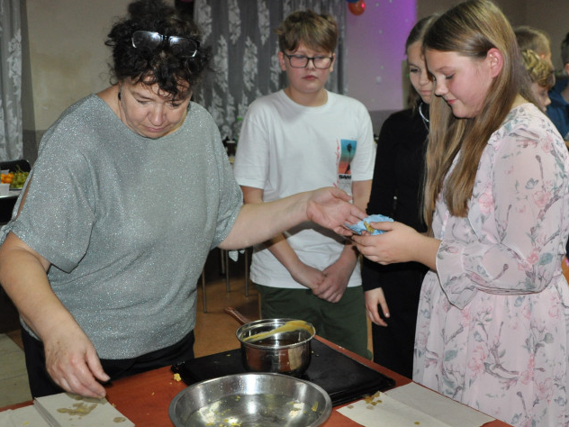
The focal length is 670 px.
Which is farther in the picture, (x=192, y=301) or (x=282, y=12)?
(x=282, y=12)

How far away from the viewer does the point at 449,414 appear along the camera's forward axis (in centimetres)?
127

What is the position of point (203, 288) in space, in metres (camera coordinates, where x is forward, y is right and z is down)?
(4.49, -0.53, 0.49)

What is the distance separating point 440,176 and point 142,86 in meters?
0.74

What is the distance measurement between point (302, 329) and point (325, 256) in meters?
0.89

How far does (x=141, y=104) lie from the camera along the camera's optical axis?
1.38 metres

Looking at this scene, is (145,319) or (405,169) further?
(405,169)

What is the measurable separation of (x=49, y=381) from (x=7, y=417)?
0.25 metres

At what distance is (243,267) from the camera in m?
5.37

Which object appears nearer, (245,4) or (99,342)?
(99,342)

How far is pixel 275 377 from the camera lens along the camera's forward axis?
1.28 metres

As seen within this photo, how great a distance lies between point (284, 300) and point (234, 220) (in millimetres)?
716

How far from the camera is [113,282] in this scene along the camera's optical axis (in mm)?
1480

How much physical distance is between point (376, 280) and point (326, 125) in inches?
22.9

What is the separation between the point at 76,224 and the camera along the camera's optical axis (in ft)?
4.55

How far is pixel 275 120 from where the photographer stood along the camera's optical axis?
7.57ft

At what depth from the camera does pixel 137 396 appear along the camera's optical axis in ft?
4.65

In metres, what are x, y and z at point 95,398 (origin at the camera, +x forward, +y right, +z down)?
(1.39, -0.37, 0.37)

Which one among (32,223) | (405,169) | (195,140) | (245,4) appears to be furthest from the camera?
(245,4)

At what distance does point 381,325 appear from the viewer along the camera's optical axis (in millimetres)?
2156

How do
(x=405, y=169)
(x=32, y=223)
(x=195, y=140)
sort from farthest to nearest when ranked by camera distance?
(x=405, y=169)
(x=195, y=140)
(x=32, y=223)

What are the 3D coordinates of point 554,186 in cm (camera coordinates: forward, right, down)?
(136, 56, -6)

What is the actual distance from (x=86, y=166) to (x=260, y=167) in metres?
0.97
